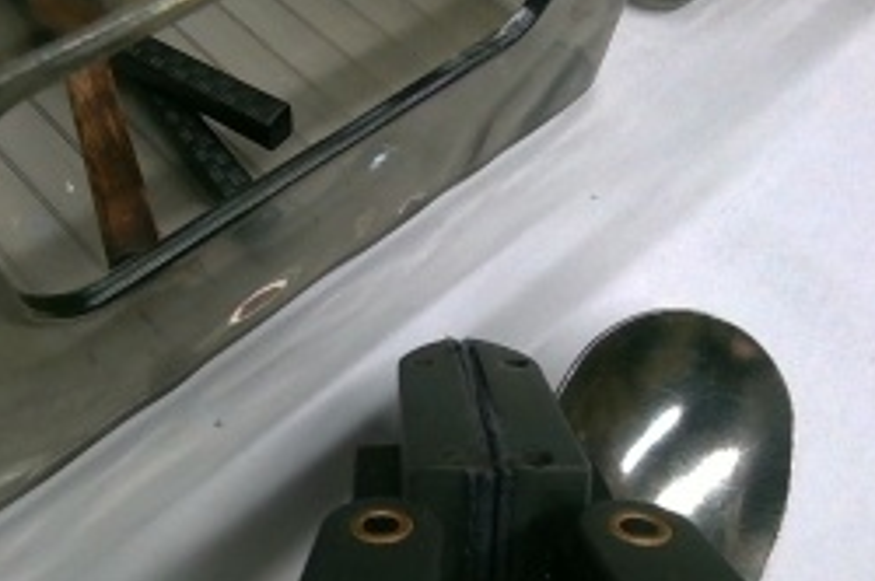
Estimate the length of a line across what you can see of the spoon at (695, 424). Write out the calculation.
Real span ≈ 2.8 cm
Opposite edges: (585, 353), (788, 484)
Apparent span = √((788 − 585)² + (484 − 353)²) = 242 px
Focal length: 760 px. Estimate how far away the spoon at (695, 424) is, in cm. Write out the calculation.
Depth = focal length × real span ÷ apparent span = 760 × 2.8 ÷ 242 = 8.8 cm
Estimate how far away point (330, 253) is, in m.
0.118
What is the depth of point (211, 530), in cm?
10.7
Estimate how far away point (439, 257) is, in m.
0.130
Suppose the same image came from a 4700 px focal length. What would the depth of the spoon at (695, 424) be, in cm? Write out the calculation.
Depth = focal length × real span ÷ apparent span = 4700 × 2.8 ÷ 242 = 54.4 cm
